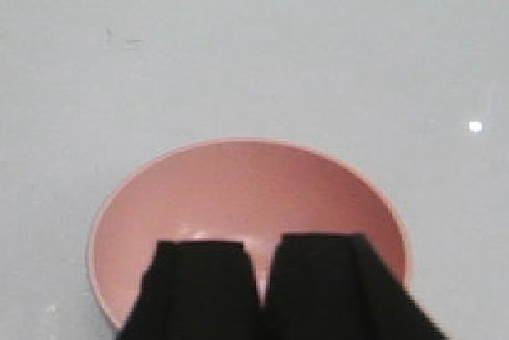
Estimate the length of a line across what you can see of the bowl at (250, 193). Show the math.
Physical span ≈ 13.4 cm
Opposite edges: (88, 245), (386, 200)
Span in the image = √((386 − 88)² + (245 − 200)²) = 301 px
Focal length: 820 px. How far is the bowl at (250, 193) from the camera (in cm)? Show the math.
Distance = focal length × physical span / span in the image = 820 × 13.4 / 301 = 36.5 cm
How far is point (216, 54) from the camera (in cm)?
57.1
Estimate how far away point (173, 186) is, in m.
0.394
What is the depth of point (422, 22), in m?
0.615
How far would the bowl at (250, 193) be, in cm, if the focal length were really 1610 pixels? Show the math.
Distance = focal length × physical span / span in the image = 1610 × 13.4 / 301 = 71.7 cm
